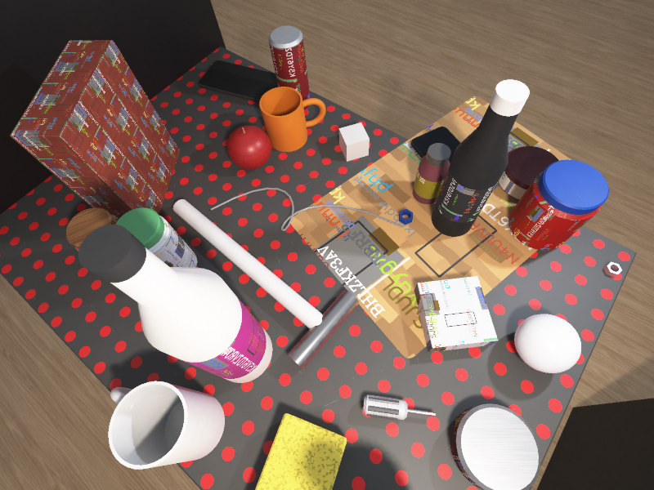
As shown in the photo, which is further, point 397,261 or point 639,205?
point 639,205

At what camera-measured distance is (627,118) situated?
1.494 m

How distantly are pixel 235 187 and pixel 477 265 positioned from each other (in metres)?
0.391

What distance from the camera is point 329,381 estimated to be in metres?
0.451

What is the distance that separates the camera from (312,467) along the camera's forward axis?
0.376 m

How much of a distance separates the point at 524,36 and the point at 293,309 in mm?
1966

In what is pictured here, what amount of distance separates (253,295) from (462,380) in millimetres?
290

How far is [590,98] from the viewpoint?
1557 millimetres

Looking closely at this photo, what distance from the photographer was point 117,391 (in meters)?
0.369

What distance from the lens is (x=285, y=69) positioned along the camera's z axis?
0.580m

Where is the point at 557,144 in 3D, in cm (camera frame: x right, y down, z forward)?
(91.7, -40.2, 145.5)

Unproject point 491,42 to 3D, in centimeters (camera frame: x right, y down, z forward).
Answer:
(79.4, -97.9, 176.1)

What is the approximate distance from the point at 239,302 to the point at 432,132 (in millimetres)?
446

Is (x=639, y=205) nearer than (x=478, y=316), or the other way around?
(x=478, y=316)

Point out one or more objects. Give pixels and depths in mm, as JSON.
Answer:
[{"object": "nut", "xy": [615, 268], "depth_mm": 492}, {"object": "screwdriver", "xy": [389, 407], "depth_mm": 414}, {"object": "mug", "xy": [161, 425], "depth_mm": 426}, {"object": "bottle", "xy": [181, 306], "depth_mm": 265}]

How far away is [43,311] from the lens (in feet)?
1.692

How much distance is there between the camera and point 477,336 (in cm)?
43.8

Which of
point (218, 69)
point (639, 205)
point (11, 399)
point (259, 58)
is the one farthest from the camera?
point (259, 58)
